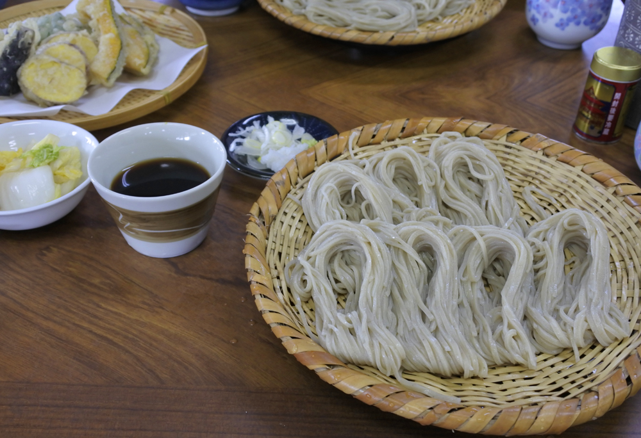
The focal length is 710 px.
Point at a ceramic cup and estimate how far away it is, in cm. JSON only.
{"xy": [160, 211], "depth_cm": 41.1}
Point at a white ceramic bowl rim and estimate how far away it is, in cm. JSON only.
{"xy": [158, 197], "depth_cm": 40.4}
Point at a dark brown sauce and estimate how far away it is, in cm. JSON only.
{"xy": [159, 177], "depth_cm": 45.5}
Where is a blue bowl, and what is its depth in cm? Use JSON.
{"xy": [300, 118], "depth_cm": 54.5}
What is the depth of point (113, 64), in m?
0.57
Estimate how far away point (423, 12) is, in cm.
66.7
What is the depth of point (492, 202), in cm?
45.7
